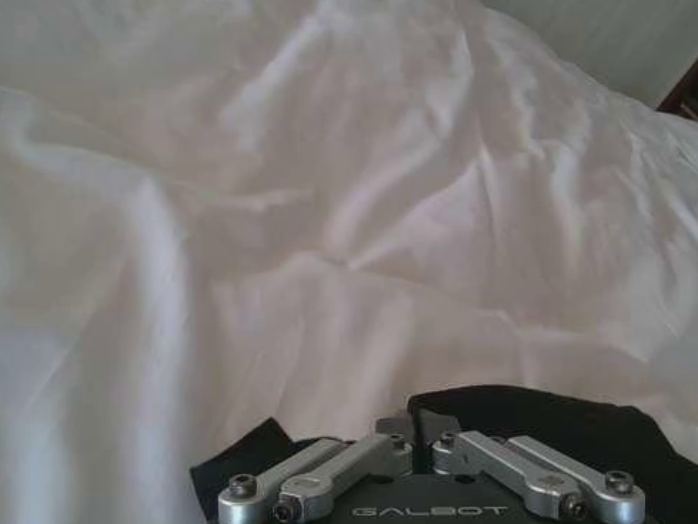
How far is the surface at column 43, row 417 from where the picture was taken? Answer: Maybe 18.7 centimeters.
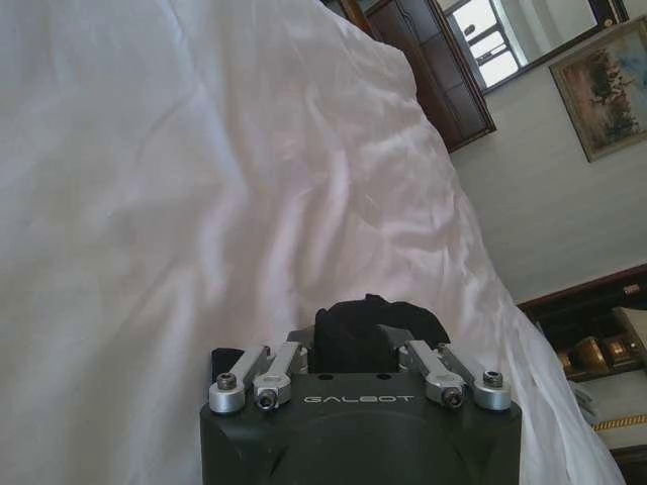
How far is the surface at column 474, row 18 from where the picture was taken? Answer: Maybe 289.1 centimeters.
